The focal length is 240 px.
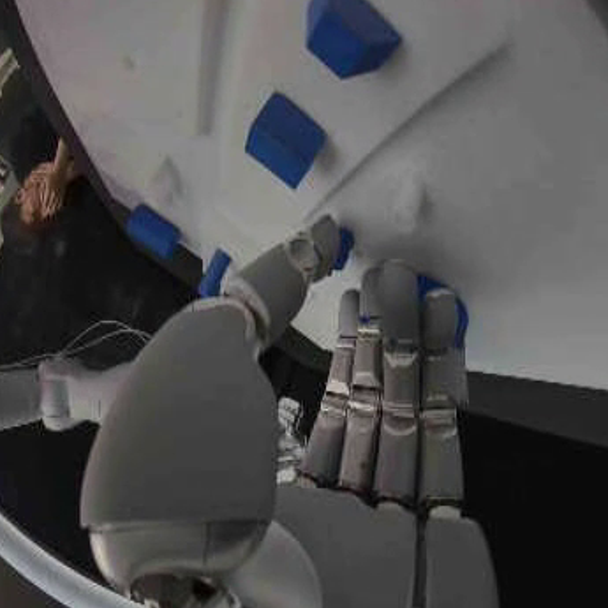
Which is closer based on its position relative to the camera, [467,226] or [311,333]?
[467,226]

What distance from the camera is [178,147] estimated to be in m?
0.128

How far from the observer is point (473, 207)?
0.247ft

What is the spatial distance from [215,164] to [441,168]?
117mm

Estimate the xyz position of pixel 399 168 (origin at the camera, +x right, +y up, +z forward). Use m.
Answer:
(0.035, 0.041, 0.082)

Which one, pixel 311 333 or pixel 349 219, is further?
pixel 311 333

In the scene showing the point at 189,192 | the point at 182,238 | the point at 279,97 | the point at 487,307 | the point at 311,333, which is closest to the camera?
the point at 279,97

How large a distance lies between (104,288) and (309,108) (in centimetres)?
97.5

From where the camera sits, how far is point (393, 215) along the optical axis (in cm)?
8.5

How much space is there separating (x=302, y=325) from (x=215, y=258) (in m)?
0.164

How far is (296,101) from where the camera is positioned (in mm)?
72

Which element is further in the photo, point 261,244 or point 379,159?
point 261,244

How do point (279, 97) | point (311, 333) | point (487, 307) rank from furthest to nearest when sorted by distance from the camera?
point (311, 333) > point (487, 307) > point (279, 97)

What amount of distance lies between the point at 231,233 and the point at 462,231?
158 millimetres

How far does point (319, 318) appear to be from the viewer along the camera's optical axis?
0.271 m

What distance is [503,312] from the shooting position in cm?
10.3

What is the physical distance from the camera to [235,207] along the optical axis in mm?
157

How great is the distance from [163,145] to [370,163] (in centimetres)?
12.9

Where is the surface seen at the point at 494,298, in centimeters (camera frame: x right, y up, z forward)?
(9.7, 0.6, 10.1)

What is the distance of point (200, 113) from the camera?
9.4 cm

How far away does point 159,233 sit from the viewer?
237 millimetres

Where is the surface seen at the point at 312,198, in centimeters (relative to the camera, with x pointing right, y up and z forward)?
(0.4, 4.0, 11.2)

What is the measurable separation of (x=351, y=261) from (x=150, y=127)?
0.142 meters
